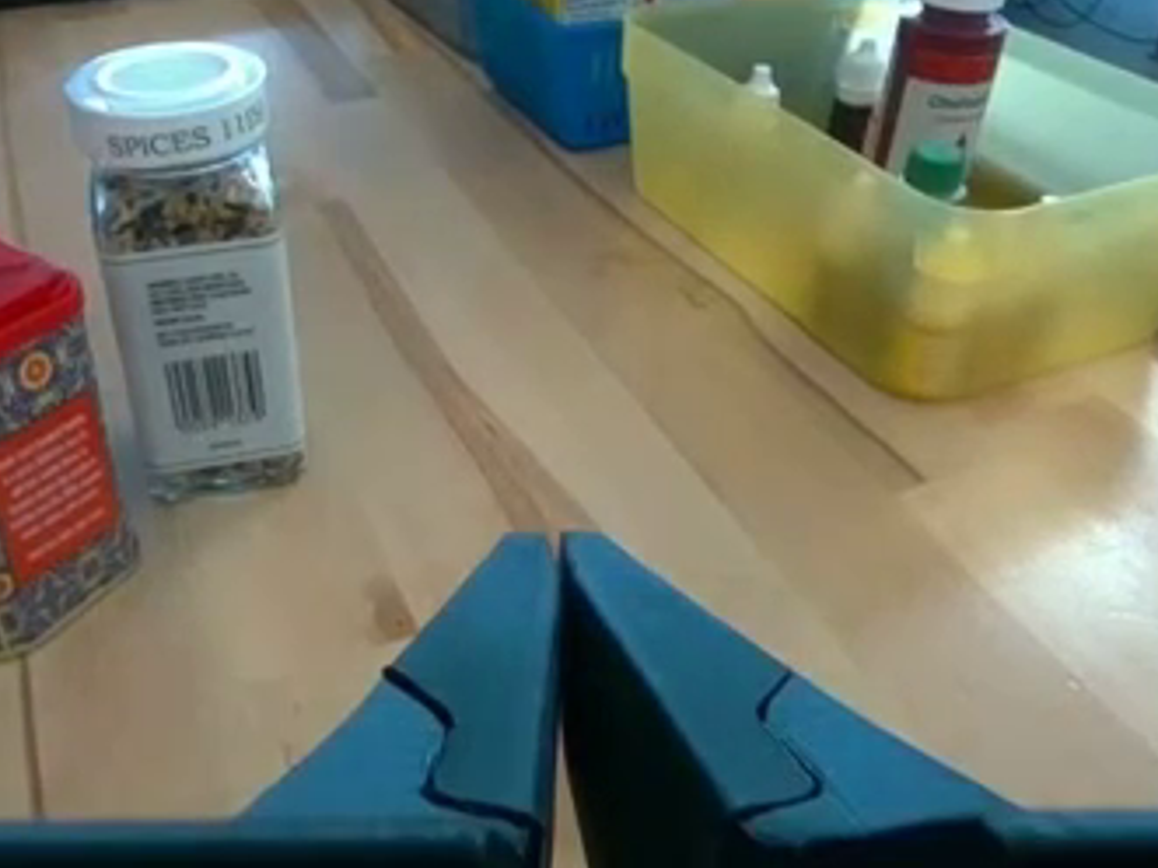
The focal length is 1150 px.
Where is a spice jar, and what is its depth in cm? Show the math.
Position in the image: (187, 271)
Opposite edges: (161, 42), (212, 487)
Apparent span = sqrt((212 - 161)**2 + (487 - 42)**2) = 448 px
Physical span ~ 11.1 cm
Distance = focal length * physical span / apparent span = 1150 * 11.1 / 448 = 28.5 cm
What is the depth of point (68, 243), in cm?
41.6
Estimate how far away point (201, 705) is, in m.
0.247
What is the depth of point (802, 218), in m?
0.350
